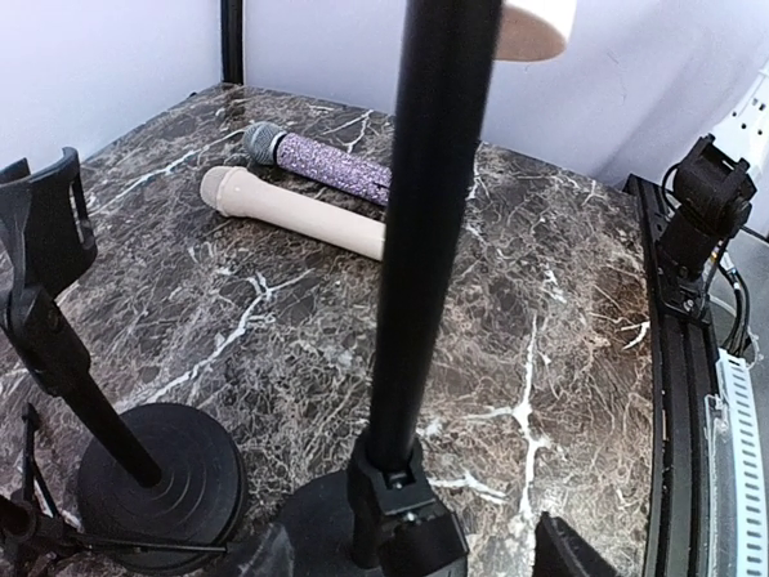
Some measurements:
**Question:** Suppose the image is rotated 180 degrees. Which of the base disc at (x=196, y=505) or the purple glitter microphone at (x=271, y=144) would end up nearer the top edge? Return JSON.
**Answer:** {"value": "the base disc"}

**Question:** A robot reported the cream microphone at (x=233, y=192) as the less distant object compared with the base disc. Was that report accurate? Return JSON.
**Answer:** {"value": "no"}

